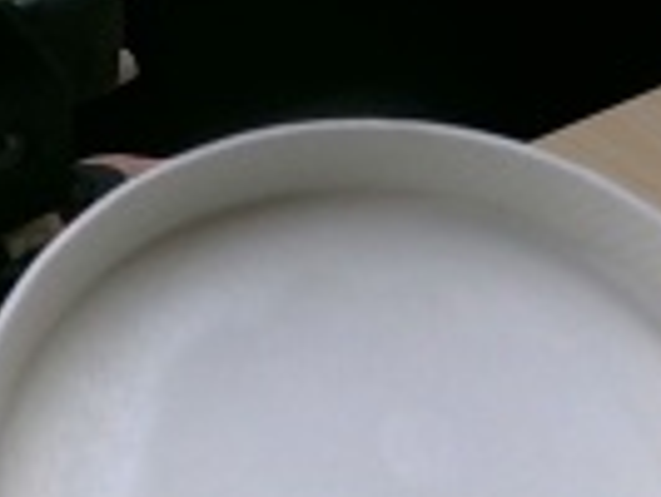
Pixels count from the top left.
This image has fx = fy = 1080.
Which one is closer to the lens, the surface at (618, 111) or the surface at (32, 196), in this image? -> The surface at (32, 196)
How far does the camera sit from the surface at (444, 315)? -> About 0.083 metres
Depth reading at the surface at (544, 410)? -> About 0.079 metres
The surface at (340, 429) — depth? -> About 0.076 metres
Given 0.037 metres, is the surface at (231, 380) nearer the camera than that? -> No
is the surface at (653, 315) closer than 0.07 metres to the camera -> No
Could you work out the distance between the surface at (32, 196) and the surface at (618, 111)? -> About 0.440 metres
